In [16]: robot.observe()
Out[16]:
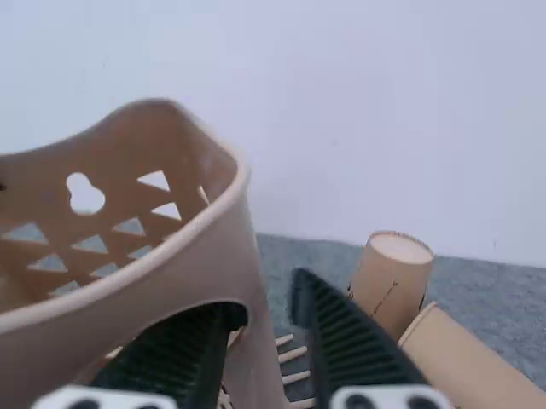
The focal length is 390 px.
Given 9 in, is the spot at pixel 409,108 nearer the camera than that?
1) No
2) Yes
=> 1
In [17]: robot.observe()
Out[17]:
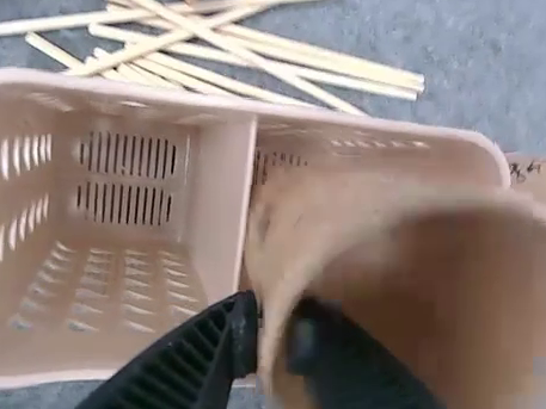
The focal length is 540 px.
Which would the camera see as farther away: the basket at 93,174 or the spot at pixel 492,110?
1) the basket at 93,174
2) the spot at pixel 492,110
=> 2
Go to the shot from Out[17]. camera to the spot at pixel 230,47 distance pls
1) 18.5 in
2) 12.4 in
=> 2
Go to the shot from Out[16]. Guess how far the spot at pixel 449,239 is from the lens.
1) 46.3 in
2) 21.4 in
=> 2
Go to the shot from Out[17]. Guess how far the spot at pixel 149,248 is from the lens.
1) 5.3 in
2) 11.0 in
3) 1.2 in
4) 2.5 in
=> 2
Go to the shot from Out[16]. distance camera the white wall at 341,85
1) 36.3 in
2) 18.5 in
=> 2
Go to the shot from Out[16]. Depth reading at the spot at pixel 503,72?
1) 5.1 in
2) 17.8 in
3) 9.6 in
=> 2
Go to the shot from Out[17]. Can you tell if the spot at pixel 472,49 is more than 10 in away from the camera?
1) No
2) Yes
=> 2
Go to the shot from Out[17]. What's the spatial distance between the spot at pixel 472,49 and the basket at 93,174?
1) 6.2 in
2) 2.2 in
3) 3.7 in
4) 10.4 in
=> 4
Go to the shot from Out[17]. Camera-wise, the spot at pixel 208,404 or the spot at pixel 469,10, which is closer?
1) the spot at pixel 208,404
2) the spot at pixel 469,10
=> 1
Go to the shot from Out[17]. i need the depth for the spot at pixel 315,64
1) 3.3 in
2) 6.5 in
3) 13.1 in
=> 3
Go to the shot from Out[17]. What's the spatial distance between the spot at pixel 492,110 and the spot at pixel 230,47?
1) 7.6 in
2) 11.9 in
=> 1
